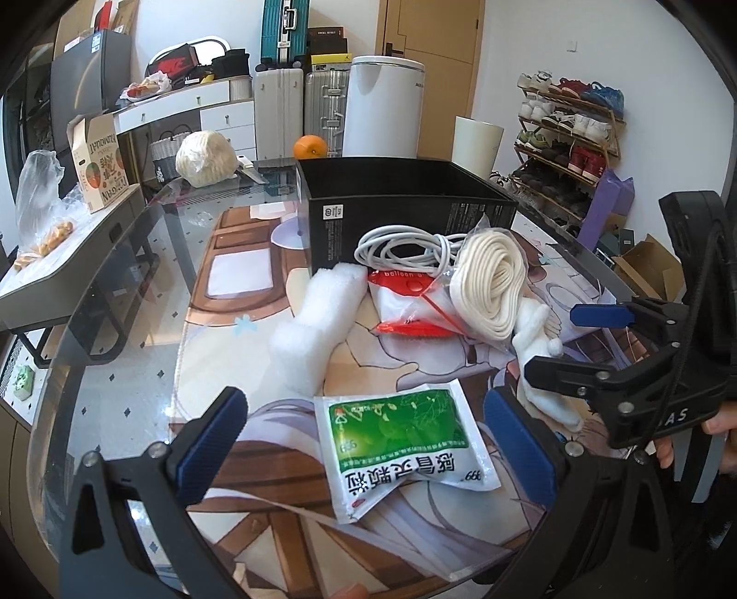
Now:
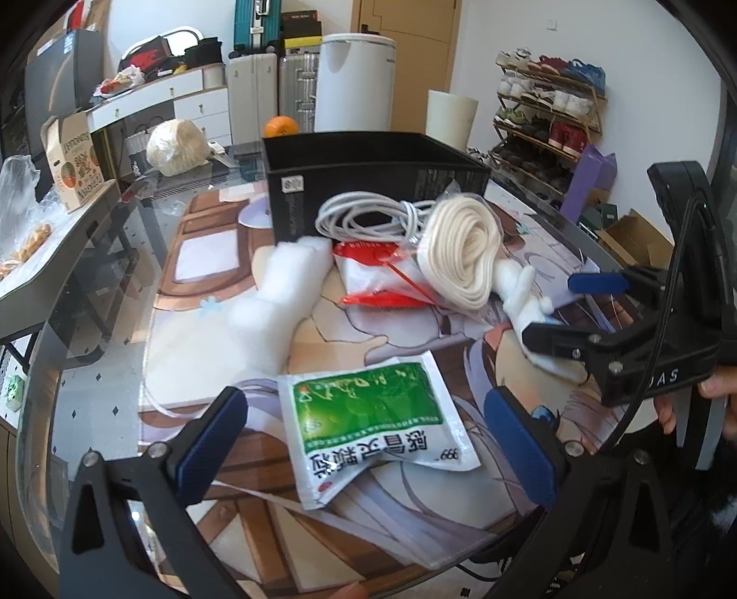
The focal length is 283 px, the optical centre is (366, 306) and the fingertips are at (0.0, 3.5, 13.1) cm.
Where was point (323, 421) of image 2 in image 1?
[358, 442]
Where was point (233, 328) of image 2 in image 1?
[275, 351]
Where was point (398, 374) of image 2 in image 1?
[428, 400]
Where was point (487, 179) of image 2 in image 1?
[514, 211]
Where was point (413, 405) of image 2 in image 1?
[441, 430]
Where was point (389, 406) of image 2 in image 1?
[420, 430]
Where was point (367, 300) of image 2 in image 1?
[401, 328]
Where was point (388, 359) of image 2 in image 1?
[419, 385]
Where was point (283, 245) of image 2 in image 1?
[324, 272]
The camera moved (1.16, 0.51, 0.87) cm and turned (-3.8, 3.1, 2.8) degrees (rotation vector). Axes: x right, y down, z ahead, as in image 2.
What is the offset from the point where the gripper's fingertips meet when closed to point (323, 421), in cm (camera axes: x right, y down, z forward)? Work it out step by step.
In image 1: (358, 442)
Lens distortion: too large to triangulate
Depth ≈ 11.7 cm
Right of the camera ≈ -1.9 cm
Down from the camera ≈ 5.1 cm
Offset = (right, down, depth) − fingertips = (-1.9, 5.1, 11.7) − (0.0, 3.5, 13.1) = (-1.9, 1.6, -1.4) cm
Between the fingers? maybe
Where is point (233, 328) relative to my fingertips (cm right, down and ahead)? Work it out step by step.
In image 1: (275, 351)
Lens distortion: too large to triangulate
Depth ≈ 12.1 cm
Right of the camera ≈ -6.2 cm
Down from the camera ≈ 1.0 cm
Offset = (right, down, depth) − fingertips = (-6.2, 1.0, 12.1) − (0.0, 3.5, 13.1) = (-6.2, -2.5, -1.0) cm
Between the fingers? no
